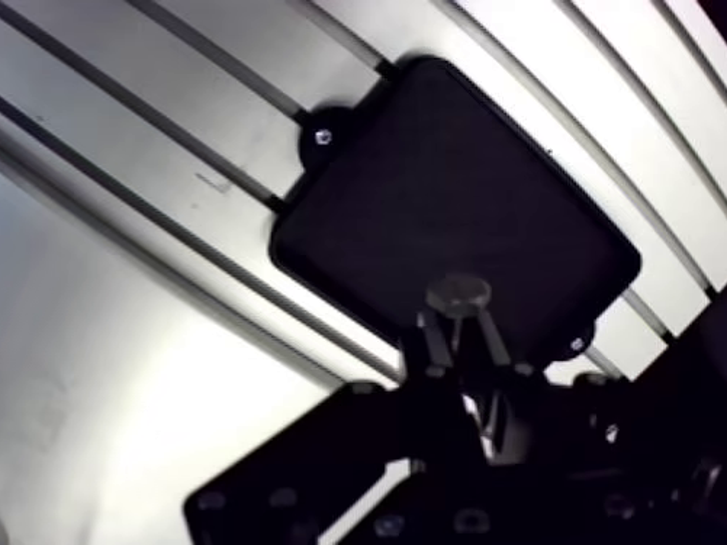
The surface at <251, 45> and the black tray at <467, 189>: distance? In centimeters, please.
14.7
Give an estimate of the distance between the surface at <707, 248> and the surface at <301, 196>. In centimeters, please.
29.2
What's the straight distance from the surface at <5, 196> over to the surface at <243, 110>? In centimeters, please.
16.0
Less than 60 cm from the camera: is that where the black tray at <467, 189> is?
yes
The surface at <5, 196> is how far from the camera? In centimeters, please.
28.9
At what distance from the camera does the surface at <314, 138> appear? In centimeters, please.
29.4
